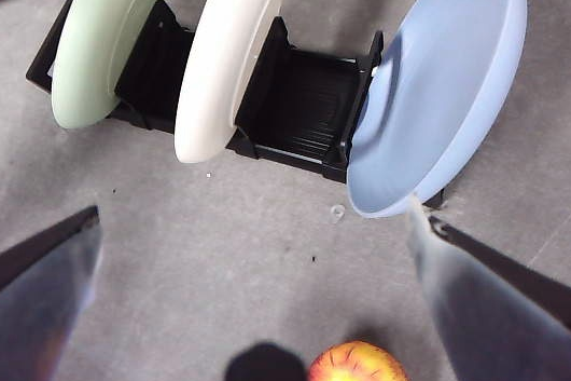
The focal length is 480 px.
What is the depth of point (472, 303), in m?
0.101
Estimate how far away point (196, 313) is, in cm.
41.8
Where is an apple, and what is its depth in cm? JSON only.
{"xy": [353, 364], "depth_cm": 31.4}
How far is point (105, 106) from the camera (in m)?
0.432
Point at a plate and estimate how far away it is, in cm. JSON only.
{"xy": [442, 81], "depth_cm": 35.0}
